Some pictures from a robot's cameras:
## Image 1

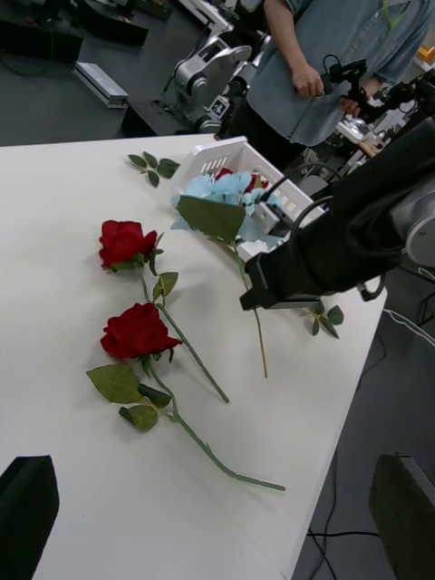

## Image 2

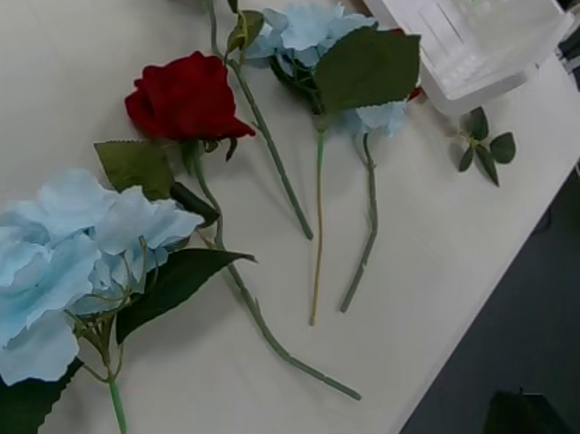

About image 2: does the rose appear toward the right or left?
Left.
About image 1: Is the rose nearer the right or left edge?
Left.
